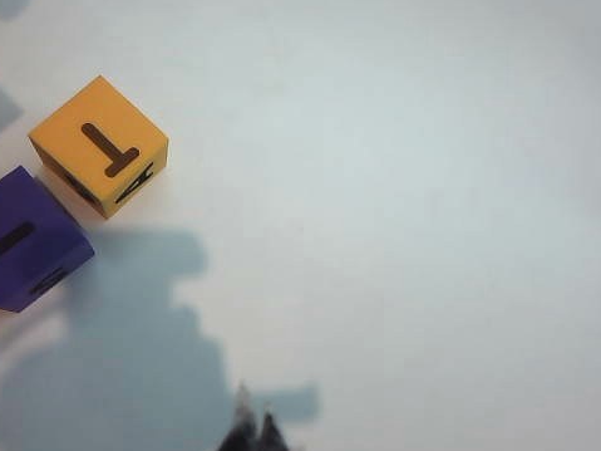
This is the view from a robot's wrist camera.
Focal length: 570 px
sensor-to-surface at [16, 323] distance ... 32.3 centimetres
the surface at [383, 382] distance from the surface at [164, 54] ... 25.7 centimetres
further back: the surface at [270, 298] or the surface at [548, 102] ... The surface at [548, 102]
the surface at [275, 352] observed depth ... 35.7 centimetres
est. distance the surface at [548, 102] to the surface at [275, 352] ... 29.3 centimetres
